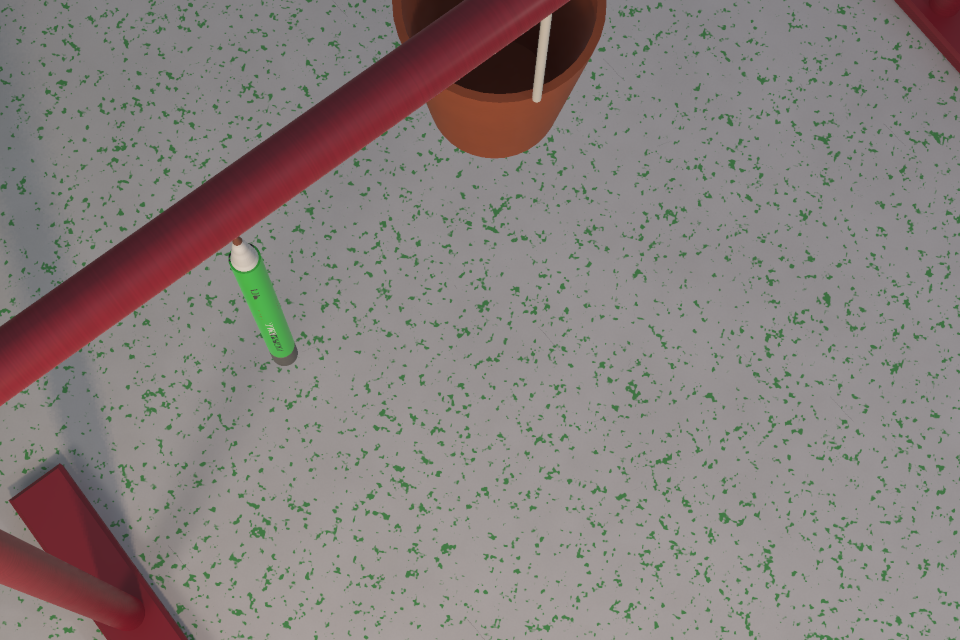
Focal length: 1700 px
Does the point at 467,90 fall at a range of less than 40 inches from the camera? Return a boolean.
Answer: true
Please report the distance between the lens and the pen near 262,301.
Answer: approximately 20.4 inches
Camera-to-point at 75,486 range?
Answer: approximately 32.4 inches
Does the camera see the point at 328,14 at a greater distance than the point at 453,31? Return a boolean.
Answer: true
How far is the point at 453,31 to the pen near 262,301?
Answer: approximately 4.5 inches
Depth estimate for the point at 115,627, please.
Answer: approximately 30.8 inches
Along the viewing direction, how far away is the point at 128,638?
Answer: approximately 31.6 inches
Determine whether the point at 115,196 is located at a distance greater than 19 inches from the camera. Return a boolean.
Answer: true
